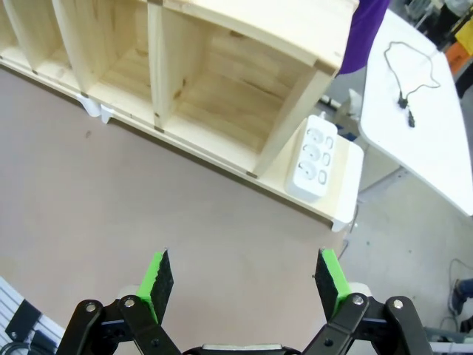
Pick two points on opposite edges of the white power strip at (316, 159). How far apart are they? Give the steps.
Real size ≈ 7.9 cm
Endpoints: (293, 154), (332, 163)
Size in the image = √((332 − 293)² + (163 − 154)²) = 40 px
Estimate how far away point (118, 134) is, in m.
0.516
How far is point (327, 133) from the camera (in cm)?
52.5
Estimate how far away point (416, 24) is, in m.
3.265
